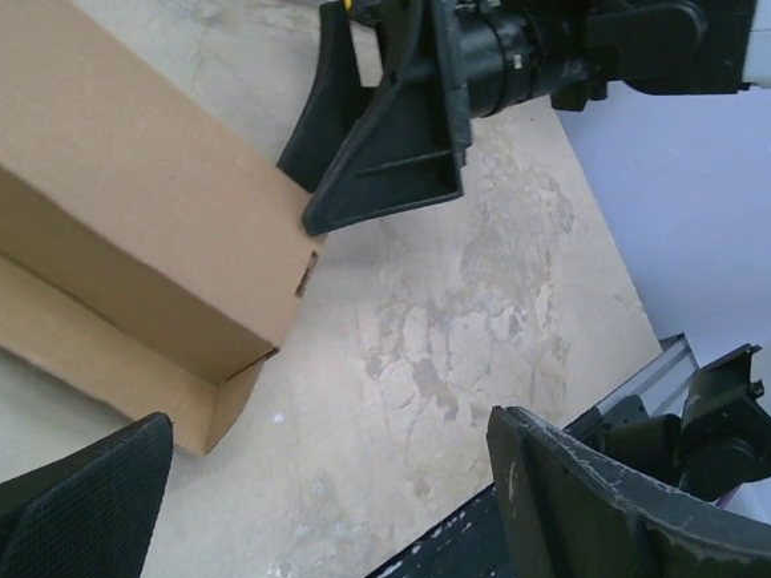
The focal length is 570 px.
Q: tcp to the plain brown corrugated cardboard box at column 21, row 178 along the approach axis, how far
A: Around 0.097 metres to go.
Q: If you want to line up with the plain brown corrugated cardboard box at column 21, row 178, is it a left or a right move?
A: left
